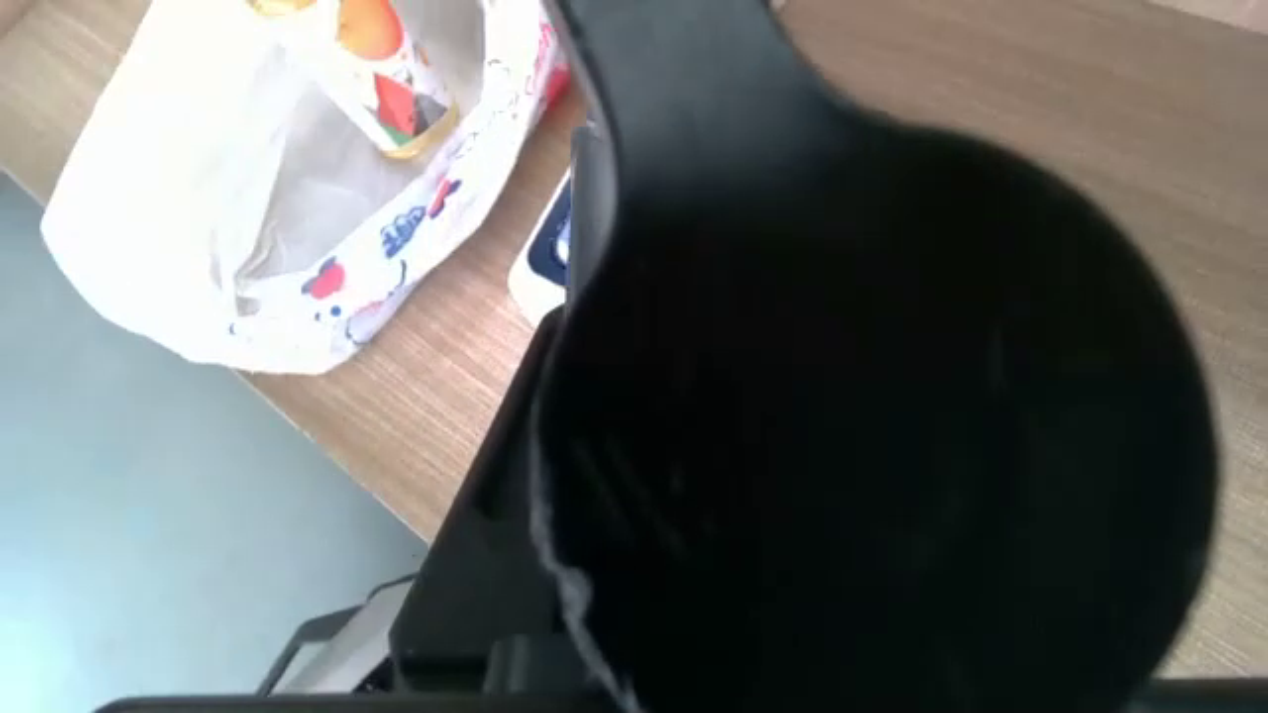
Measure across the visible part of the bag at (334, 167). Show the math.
Actual size ~ 21.0 cm
Opposite edges: (127, 53), (463, 238)
Size in the image = sqrt((463 - 127)**2 + (238 - 53)**2) = 384 px
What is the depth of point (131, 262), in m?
0.365
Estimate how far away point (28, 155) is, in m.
0.503
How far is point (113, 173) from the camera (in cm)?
35.4
